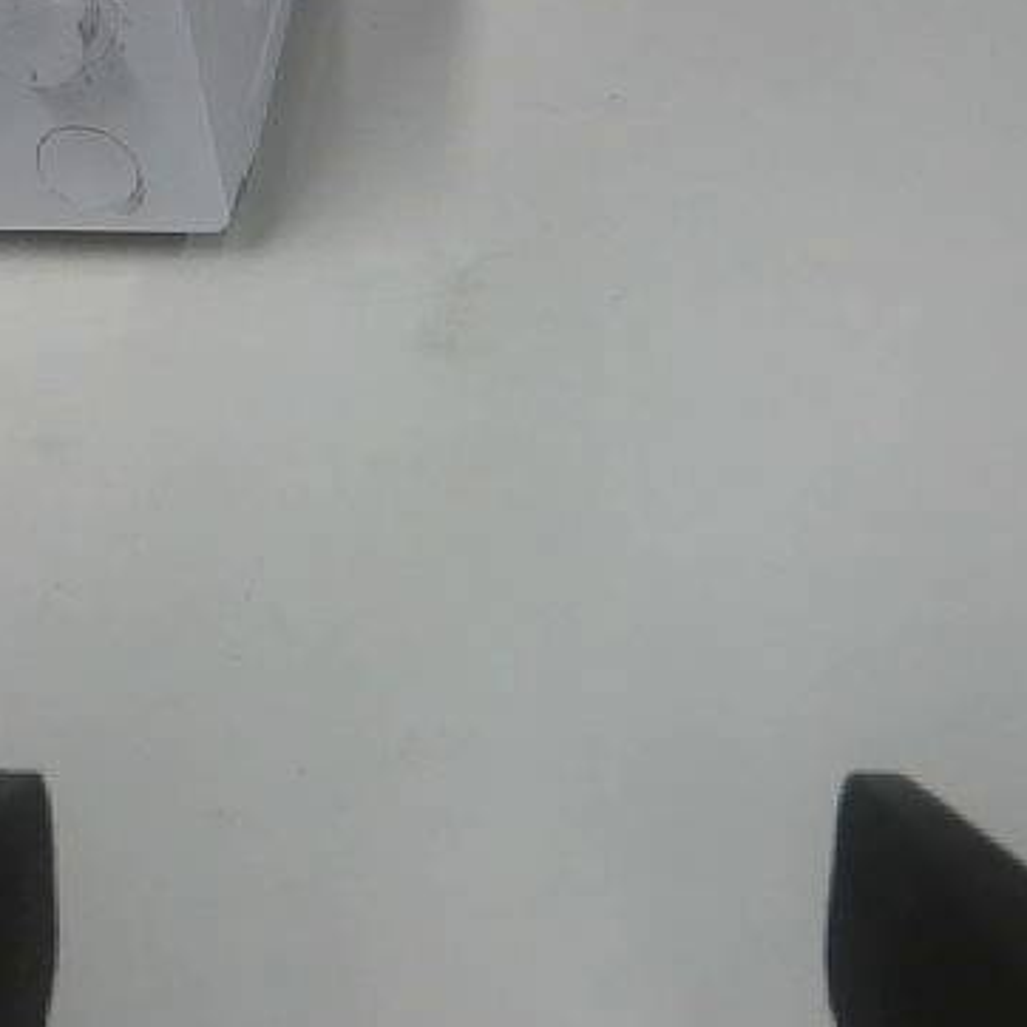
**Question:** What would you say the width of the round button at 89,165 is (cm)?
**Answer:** The round button at 89,165: about 3.6 cm.

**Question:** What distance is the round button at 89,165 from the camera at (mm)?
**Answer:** It's roughly 502 mm from the lens.

